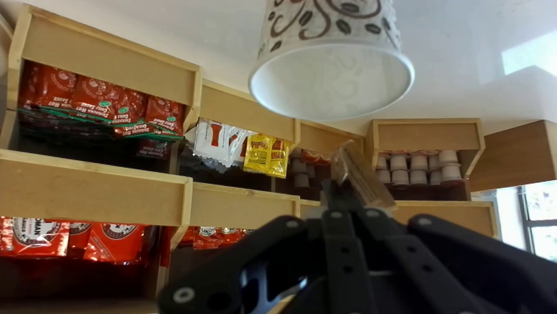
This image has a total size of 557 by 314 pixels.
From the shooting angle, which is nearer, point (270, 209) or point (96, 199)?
point (96, 199)

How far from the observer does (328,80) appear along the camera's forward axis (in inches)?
8.23

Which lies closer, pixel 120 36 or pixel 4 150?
pixel 4 150

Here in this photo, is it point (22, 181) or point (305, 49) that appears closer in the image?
point (305, 49)

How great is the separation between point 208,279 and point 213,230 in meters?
0.30

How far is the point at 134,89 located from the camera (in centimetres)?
32.2

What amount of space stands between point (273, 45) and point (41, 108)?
265mm

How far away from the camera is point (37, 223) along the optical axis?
0.28 m

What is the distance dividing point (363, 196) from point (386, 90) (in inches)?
2.87

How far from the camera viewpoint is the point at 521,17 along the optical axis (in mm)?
278

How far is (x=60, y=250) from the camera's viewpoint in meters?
0.29

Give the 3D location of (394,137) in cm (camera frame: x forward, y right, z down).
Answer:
(50.3, 17.9, -3.5)

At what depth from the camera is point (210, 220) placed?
365 millimetres

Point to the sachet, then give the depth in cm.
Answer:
(368, 181), 15.8 cm

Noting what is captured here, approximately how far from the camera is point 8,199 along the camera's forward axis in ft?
0.83

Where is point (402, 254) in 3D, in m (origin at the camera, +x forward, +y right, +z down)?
(0.095, 0.036, 0.028)

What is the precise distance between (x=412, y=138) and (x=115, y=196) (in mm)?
421

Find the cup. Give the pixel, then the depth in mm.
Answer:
[327,25], 144 mm

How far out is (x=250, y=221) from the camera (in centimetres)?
39.7
